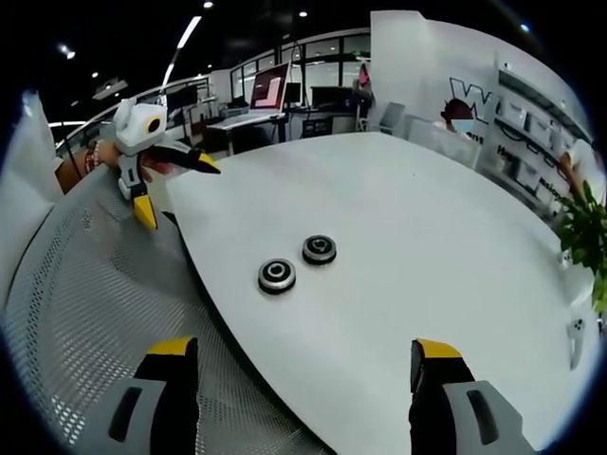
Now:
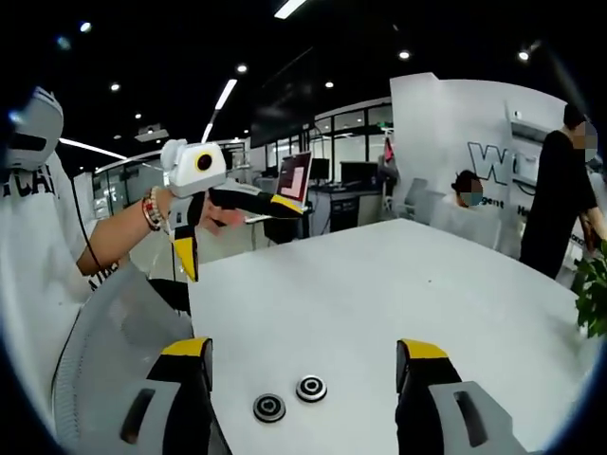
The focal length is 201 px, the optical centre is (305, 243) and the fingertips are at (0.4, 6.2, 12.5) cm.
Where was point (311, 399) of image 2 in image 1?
[321, 260]
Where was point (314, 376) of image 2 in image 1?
[321, 235]
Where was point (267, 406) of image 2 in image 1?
[275, 271]
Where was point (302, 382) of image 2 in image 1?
[308, 241]
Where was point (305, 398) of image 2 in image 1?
[314, 259]
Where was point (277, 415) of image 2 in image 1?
[287, 281]
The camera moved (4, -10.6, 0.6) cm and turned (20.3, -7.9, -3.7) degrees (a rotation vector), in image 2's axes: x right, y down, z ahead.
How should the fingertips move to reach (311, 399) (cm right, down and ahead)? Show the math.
In image 1: (321, 260)
Lens distortion: too large to triangulate
Depth by eye ≈ 20.9 cm
Right of the camera ≈ 0.8 cm
Down from the camera ≈ 20.8 cm
Offset = (right, down, depth) - fingertips = (0.8, 20.8, 20.9) - (0.4, 6.2, 12.5) = (0.4, 14.6, 8.4) cm
Is that point where the fingertips would close? no
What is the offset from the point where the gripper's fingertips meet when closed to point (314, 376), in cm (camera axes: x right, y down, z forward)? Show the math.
In image 1: (321, 235)
Lens distortion: too large to triangulate
Depth by eye ≈ 24.3 cm
Right of the camera ≈ 1.3 cm
Down from the camera ≈ 19.1 cm
Offset = (right, down, depth) - fingertips = (1.3, 19.1, 24.3) - (0.4, 6.2, 12.5) = (0.9, 12.9, 11.8) cm
Is that point where the fingertips would close? no
